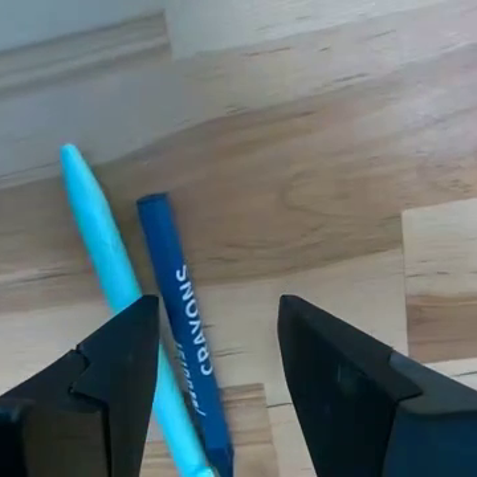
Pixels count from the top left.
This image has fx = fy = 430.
Up or down, and how much, to bring the fingers in line with the blue crayon near <153, 206> in the wrist camera picture? In centimeters, please. Just the number. Use signs: + is up.
Answer:
2.7
Up or down, and how much, to bring the fingers in line with the light blue pen near <92, 210> in the wrist camera picture? In centimeters, please. Just the number. Positive means up.
Answer:
2.6
Determine whether the blue crayon near <153, 206> is positioned to the right of the gripper in the frame. Write 1 for yes and 0 for no.
Answer:
0
What is the depth gap between the gripper fingertips and the blue crayon near <153, 206>, along the approach direction only? In centimeters, please. Just the number.
Answer:
0.8
How far does the light blue pen near <92, 210> sit to either side of the jaws? In centimeters, please. Just the number. Use signs: + is left.
Answer:
3.5
Range to the light blue pen near <92, 210>? In centimeters, please. Just the number.
Answer:
11.0
